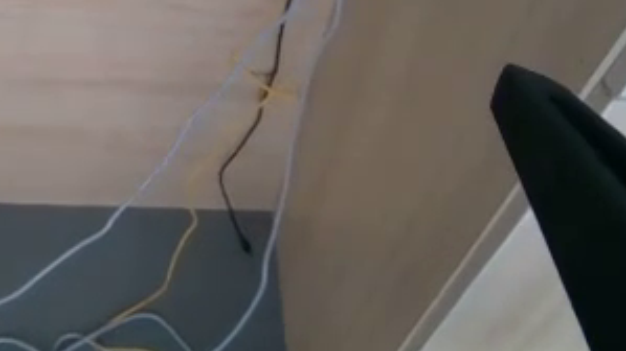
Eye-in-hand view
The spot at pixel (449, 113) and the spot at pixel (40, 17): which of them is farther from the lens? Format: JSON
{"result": "spot at pixel (40, 17)"}

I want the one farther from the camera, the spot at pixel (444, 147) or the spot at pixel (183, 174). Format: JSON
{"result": "spot at pixel (183, 174)"}

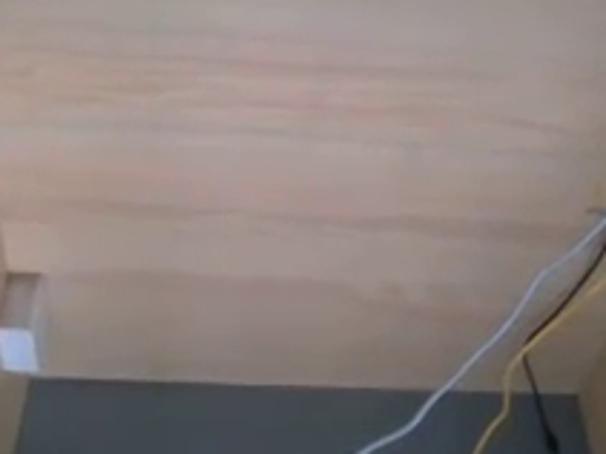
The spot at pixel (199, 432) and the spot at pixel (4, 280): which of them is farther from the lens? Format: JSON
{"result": "spot at pixel (199, 432)"}

